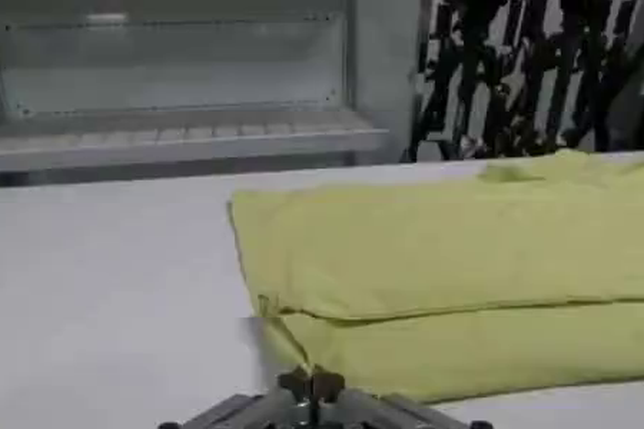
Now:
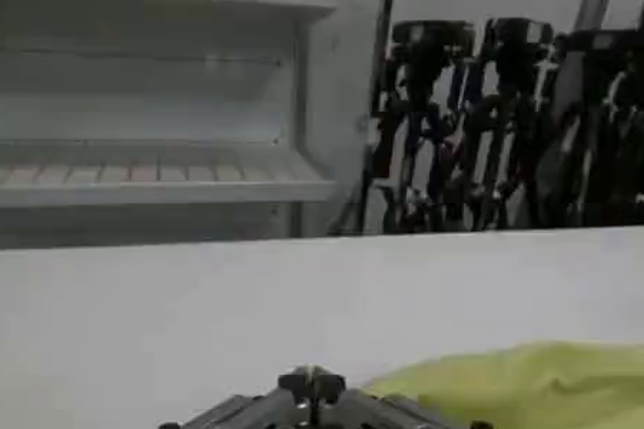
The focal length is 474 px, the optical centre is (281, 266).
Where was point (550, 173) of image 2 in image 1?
[623, 119]
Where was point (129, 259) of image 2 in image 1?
[188, 188]
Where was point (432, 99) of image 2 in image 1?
[489, 41]
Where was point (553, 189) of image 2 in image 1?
[626, 135]
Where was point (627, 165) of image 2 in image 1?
out of view
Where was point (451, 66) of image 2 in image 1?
[508, 3]
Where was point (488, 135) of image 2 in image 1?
[551, 74]
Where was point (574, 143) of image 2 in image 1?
out of view
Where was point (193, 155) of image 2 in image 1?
[248, 115]
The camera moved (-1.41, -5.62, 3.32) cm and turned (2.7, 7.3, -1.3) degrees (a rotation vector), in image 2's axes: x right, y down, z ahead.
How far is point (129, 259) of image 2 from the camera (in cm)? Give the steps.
Match in image 1: (188, 188)
Lens distortion: small
Without the rotation = (188, 188) rotated by (-2.7, -7.3, 1.3) degrees = (126, 206)
Shift in y = 206 - 259 = -53 px
Pixels from centre = 206 - 266 = -60 px
Depth = (focal length * move down - pixels from centre * move ahead) / shift = (474 * (-5.62) - (-60) * 3.32) / (-53) = (-2663.88 - (-199.2)) / (-53) = -2464.68 / (-53) = 46.5 cm
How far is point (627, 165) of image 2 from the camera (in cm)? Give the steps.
Match in image 1: out of view, so can't triangulate
Estimated depth ≈ 123.8 cm
